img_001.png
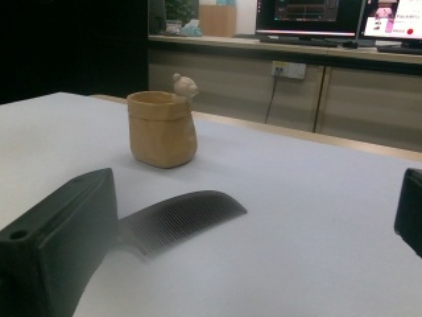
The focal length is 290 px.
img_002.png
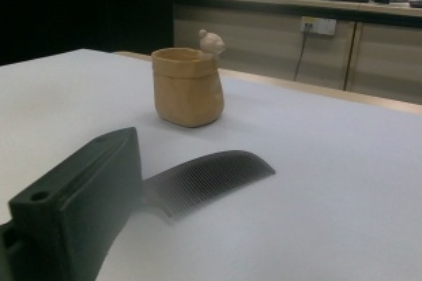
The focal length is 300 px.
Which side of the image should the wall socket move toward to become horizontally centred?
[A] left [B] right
[A]
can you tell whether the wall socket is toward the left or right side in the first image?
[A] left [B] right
[B]
